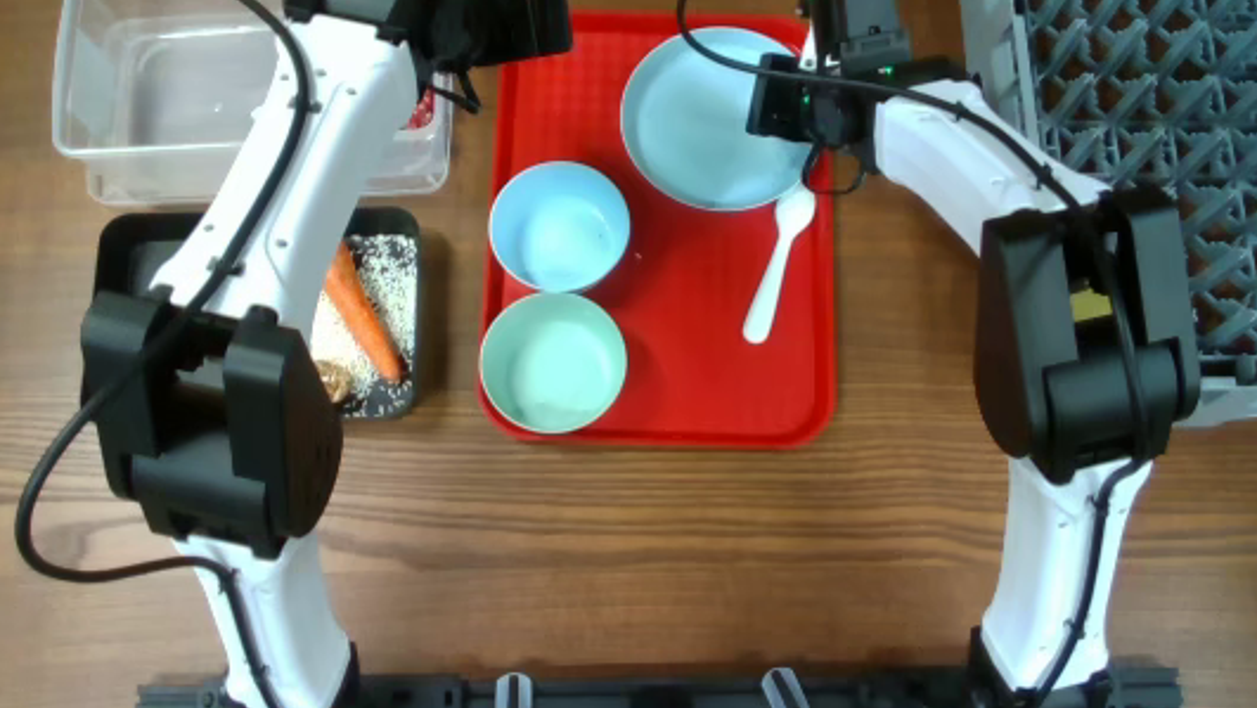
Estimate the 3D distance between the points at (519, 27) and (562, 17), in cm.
3.3
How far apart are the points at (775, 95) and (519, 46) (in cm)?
23.8
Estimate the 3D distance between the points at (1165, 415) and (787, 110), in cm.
42.6
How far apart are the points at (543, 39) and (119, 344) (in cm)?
39.7
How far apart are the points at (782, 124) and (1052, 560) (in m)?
0.419
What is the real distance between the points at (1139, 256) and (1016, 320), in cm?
6.8
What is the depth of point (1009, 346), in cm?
53.6
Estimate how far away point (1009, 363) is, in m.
0.540
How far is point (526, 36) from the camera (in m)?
0.737
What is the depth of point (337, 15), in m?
0.553
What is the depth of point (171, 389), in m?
0.514
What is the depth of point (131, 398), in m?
0.470
